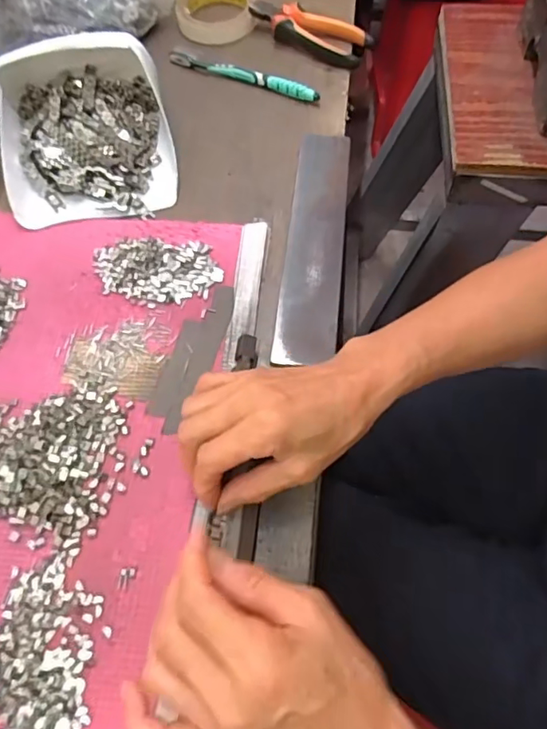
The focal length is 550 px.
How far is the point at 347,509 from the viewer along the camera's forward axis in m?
0.548

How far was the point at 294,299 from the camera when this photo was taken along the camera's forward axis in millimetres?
446

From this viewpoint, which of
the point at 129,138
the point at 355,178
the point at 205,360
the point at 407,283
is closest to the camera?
the point at 205,360

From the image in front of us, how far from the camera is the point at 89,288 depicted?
0.458 metres

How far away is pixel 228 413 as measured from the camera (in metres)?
0.337

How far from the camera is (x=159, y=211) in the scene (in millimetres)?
497

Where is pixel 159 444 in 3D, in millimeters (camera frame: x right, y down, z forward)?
(-78, 51, 403)

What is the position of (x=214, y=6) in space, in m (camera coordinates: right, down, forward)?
(-0.075, -0.455, 0.628)

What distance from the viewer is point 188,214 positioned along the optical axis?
499 mm

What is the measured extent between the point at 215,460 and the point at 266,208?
0.257 metres

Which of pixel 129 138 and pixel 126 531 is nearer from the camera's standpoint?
pixel 126 531

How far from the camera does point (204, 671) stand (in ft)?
0.937

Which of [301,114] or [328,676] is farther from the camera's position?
[301,114]

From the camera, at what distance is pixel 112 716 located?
0.346 meters

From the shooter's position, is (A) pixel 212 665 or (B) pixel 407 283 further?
(B) pixel 407 283

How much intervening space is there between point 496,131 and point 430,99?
22.9cm

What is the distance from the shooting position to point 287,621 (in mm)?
300

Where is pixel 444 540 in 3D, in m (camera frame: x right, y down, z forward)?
(0.156, 0.152, 0.526)

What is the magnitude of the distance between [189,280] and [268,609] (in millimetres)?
249

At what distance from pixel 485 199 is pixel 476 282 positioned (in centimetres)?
25.0

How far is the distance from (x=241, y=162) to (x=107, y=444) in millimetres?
291

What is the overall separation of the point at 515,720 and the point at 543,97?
0.563 meters

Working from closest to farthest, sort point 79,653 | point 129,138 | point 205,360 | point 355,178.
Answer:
point 79,653 → point 205,360 → point 129,138 → point 355,178
